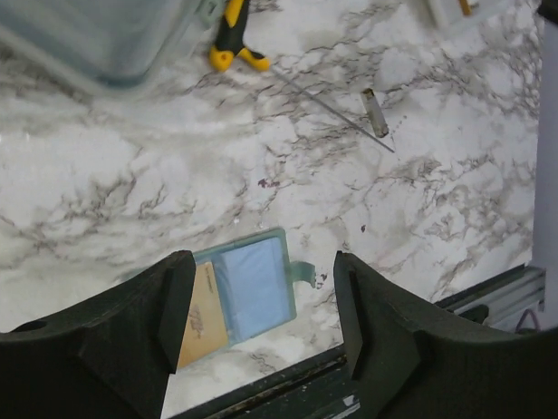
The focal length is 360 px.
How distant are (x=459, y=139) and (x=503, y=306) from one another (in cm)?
33.8

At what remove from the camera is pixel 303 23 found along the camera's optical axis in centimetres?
36.5

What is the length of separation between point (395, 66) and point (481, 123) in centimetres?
21.0

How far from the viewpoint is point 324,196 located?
1.315 ft

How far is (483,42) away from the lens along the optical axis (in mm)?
534

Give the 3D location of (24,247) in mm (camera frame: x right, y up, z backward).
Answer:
(-187, -28, -258)

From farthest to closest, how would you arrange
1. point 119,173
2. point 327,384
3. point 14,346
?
point 327,384 > point 119,173 > point 14,346

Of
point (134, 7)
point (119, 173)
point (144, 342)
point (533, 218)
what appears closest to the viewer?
point (144, 342)

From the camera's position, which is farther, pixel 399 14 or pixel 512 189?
pixel 512 189

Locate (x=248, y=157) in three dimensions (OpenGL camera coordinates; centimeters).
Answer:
(-3.0, 5.1, -34.6)

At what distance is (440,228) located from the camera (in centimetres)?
52.3

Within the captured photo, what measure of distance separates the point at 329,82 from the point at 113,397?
1.221 feet

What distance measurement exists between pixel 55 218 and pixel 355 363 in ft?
0.823

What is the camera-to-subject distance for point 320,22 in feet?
1.232

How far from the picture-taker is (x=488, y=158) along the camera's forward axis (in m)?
0.573

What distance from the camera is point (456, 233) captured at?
0.546 m

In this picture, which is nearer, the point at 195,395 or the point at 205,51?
the point at 205,51

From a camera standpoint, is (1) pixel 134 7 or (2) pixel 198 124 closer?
(1) pixel 134 7

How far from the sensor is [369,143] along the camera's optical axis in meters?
0.429

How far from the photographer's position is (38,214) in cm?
26.0

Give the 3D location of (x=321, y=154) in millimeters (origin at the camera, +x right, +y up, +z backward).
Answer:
(46, 60, -393)

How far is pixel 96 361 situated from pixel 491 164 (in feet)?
2.127

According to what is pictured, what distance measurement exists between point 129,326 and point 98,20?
0.438 feet
